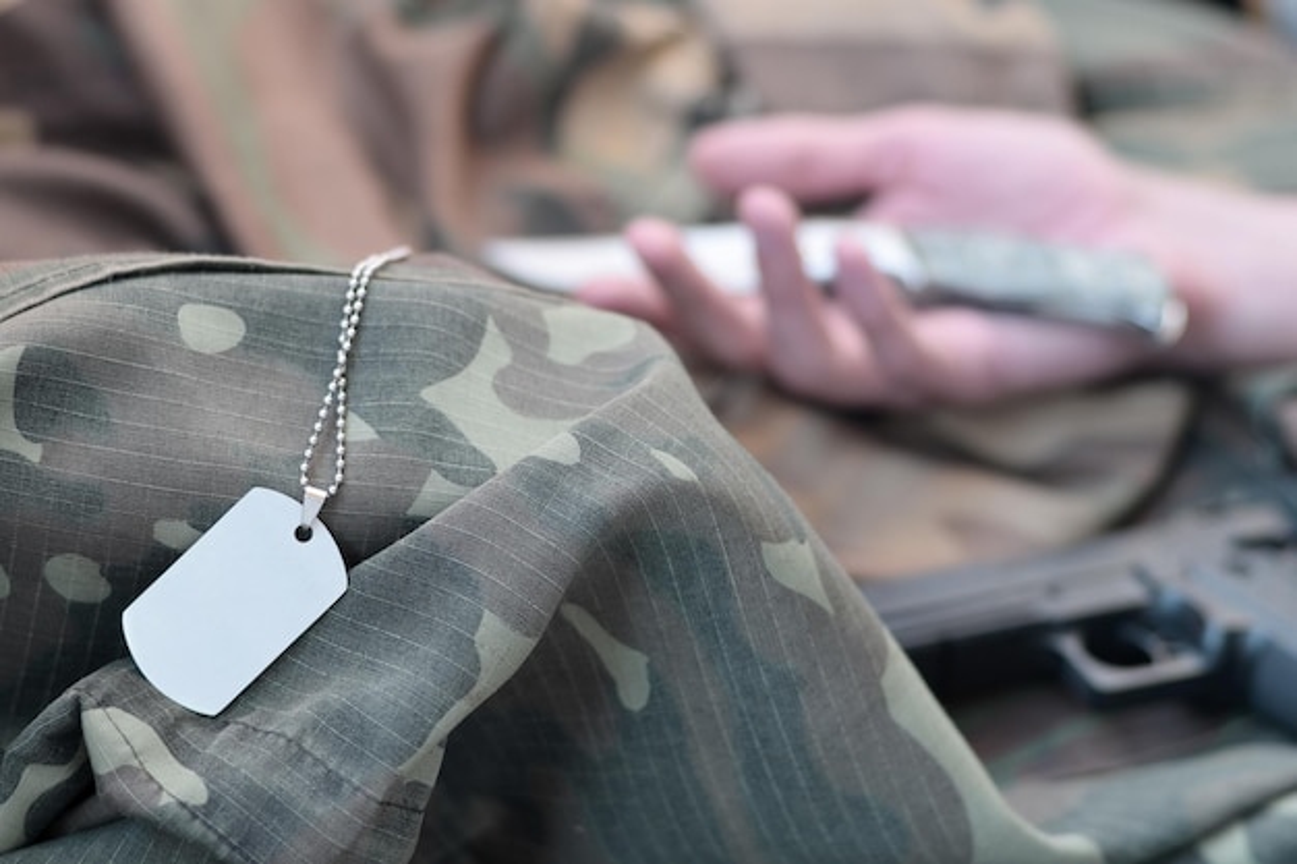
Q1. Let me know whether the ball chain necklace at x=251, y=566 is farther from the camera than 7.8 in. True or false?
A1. true

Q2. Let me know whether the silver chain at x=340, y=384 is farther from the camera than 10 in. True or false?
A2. true

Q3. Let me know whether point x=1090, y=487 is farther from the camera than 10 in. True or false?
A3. true

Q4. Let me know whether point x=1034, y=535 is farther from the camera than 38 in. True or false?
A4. false

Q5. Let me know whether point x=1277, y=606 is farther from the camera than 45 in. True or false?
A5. false

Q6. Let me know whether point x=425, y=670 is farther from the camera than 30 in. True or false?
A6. false

